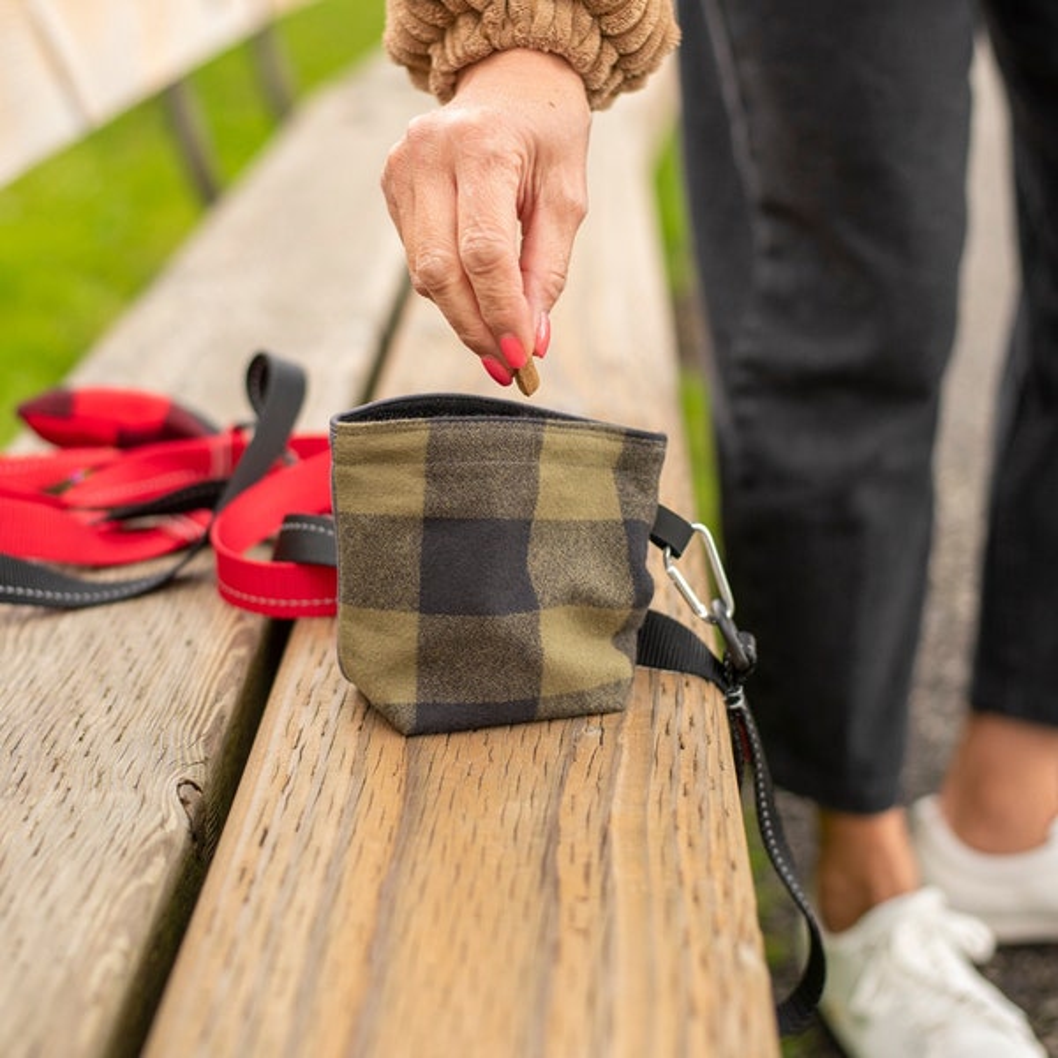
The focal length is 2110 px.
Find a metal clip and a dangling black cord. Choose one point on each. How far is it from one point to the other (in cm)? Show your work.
Metal clip: pixel (716, 581), depth ~ 98.1 cm
Dangling black cord: pixel (746, 750), depth ~ 92.3 cm
Offset in the image plane ~ 7.3 cm
Depth offset = 98.1 - 92.3 = 5.8 cm
Distance = sqrt(offset in the image plane**2 + depth offset**2) = sqrt(7.3**2 + 5.8**2) = 9.3 cm
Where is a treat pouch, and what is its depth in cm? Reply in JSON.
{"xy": [491, 559], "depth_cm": 86.7}
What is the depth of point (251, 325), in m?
1.47
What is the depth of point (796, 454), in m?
1.22
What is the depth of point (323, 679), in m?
0.92
